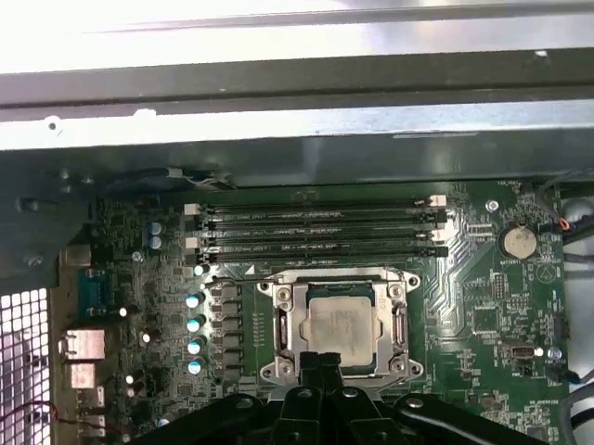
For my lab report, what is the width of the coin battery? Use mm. The width across the coin battery works out to 23 mm.
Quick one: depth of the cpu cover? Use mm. The cpu cover has a depth from the camera of 230 mm.
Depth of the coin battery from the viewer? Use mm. Seen from the camera, the coin battery lies at a depth of 226 mm.
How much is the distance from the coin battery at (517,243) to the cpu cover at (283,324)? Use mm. The distance of the coin battery from the cpu cover is about 153 mm.
